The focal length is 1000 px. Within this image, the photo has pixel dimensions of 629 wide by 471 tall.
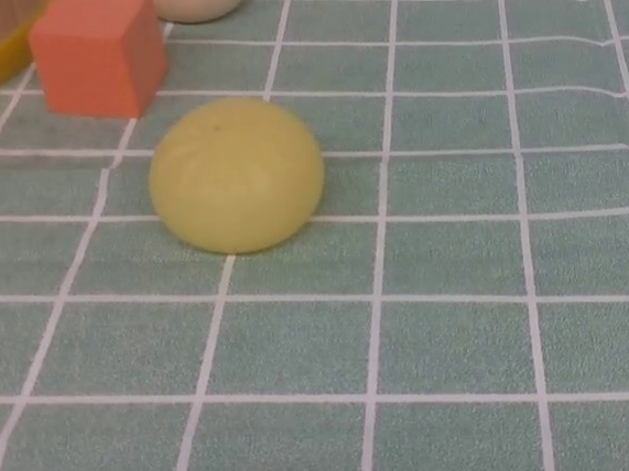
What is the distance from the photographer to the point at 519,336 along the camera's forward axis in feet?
0.931

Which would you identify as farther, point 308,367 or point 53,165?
point 53,165

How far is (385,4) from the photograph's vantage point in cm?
43.7

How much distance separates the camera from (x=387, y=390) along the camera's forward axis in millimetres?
274

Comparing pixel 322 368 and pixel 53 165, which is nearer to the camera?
pixel 322 368

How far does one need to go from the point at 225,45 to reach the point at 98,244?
12.6 centimetres

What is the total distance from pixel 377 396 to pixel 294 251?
0.068m

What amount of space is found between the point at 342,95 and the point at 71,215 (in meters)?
0.111

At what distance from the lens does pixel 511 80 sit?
389 mm

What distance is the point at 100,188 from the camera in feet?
1.184

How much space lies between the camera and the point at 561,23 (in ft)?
1.370

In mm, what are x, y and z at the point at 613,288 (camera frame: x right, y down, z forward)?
(90, 16, 294)

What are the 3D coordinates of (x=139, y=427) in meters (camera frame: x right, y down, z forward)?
(-0.047, 0.052, 0.276)

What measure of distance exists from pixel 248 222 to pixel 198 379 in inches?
2.11

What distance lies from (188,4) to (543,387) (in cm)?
25.1

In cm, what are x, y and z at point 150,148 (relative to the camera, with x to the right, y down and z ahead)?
(-5.9, -3.2, 37.7)

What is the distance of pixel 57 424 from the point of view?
28.0cm

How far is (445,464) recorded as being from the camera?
253mm

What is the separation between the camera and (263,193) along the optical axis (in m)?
0.311

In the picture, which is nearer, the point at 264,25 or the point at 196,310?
the point at 196,310

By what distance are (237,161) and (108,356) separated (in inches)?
2.72
